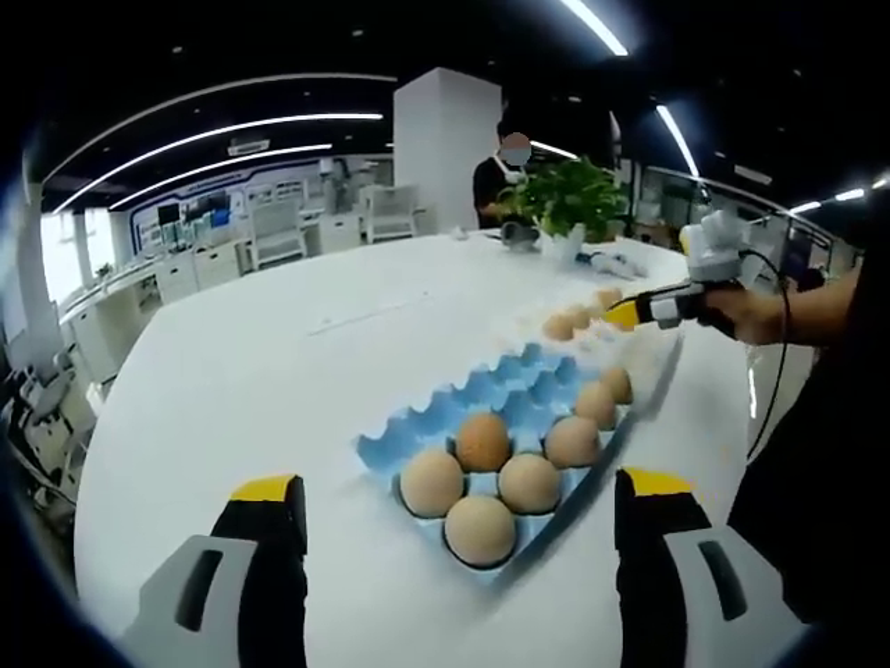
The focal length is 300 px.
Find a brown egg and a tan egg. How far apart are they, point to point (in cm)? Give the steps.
Brown egg: pixel (483, 441), depth ≈ 19.5 cm
Tan egg: pixel (530, 480), depth ≈ 15.9 cm
Difference in the image plane ≈ 3.0 cm
Depth difference = 19.5 - 15.9 = 3.6 cm
Total distance = √(difference in the image plane² + depth difference²) = √(3.0² + 3.6²) = 4.7 cm
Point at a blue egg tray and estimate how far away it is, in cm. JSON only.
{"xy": [533, 386], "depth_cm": 28.0}
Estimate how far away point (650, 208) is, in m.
4.942
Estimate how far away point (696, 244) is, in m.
0.229
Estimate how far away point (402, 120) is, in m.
3.050
